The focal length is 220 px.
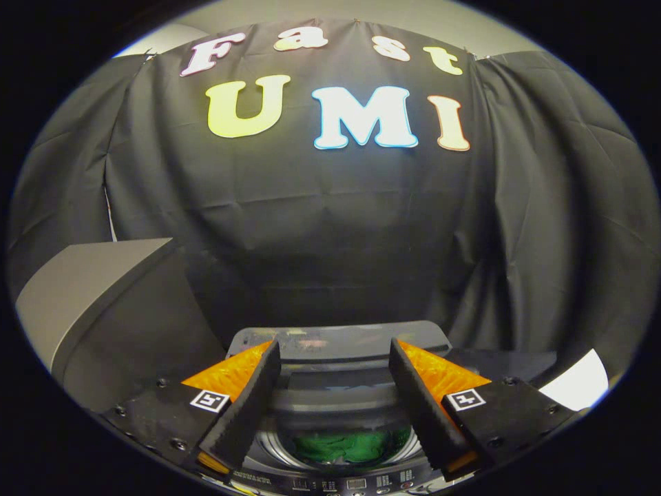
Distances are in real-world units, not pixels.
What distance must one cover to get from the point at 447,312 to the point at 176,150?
1.497m

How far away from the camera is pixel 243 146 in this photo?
0.649m

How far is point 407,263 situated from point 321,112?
73.5 cm

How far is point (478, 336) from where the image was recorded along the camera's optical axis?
75.8 centimetres

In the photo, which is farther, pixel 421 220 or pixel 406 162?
pixel 421 220

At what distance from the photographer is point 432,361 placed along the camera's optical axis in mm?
103

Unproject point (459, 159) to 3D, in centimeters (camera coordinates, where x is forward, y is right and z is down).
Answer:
(71.7, 51.8, -41.7)

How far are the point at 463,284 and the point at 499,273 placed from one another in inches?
10.52

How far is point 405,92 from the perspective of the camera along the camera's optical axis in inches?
23.56

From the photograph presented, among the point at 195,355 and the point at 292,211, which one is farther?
the point at 292,211

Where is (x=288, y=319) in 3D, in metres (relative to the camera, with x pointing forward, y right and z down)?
(0.896, -0.184, 0.349)

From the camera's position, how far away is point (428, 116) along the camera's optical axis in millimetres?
640

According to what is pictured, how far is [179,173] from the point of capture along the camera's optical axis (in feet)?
2.036

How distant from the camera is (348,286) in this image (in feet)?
2.815

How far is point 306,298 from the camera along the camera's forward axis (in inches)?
34.00

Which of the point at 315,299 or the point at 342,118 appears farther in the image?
the point at 315,299

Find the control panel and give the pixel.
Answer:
(339, 483)

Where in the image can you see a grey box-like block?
(98,290)

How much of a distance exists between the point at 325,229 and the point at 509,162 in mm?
808
